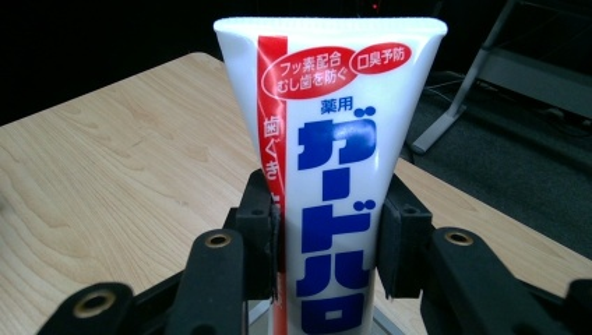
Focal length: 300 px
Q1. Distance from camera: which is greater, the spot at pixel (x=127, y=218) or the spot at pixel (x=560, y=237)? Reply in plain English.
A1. The spot at pixel (x=560, y=237) is farther.

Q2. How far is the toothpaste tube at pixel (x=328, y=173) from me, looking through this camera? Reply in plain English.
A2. Around 0.08 metres.

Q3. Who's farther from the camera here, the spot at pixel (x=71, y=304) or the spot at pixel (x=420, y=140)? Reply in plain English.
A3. That would be the spot at pixel (x=420, y=140).

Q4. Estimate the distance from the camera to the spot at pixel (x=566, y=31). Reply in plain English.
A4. It's 1.33 metres away.

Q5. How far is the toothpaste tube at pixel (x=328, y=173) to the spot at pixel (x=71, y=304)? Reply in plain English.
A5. approx 0.06 metres

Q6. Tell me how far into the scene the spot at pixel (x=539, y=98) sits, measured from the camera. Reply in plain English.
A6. It's about 1.35 metres away.

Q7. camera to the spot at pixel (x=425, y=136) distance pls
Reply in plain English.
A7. The depth is 1.50 metres.

